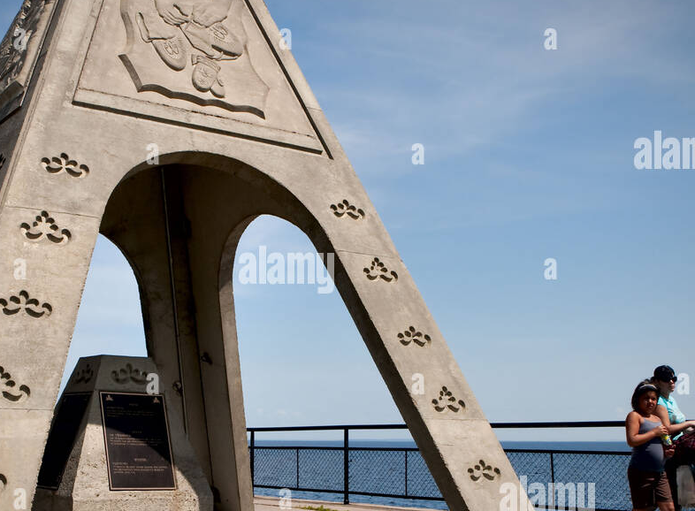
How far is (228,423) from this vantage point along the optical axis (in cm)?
1042

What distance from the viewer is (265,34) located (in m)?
8.70

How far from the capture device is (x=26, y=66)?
746 cm

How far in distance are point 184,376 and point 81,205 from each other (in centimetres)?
456

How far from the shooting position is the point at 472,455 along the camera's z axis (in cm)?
733

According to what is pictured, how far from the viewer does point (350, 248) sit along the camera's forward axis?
789cm

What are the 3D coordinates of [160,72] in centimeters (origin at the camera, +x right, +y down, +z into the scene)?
(-164, -160, 770)

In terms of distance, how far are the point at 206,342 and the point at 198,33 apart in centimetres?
407

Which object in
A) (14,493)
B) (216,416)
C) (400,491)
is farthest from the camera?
(400,491)

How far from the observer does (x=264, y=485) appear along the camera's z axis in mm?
16403

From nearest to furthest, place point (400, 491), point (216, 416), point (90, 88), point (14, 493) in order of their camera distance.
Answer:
point (14, 493)
point (90, 88)
point (216, 416)
point (400, 491)

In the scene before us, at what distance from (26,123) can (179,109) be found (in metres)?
1.40

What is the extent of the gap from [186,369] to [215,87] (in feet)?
13.8

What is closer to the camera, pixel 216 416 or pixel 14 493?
pixel 14 493

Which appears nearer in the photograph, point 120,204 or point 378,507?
point 120,204

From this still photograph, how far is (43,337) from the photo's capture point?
6.07 metres

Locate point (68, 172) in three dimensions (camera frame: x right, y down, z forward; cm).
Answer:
(-216, -64, 671)

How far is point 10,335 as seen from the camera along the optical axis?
595cm

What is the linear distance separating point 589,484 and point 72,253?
8187mm

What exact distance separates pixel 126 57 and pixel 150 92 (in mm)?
360

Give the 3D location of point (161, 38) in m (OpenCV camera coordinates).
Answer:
(-1.67, -1.94, 7.89)

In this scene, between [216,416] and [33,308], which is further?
[216,416]

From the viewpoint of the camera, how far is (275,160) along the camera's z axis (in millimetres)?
8009
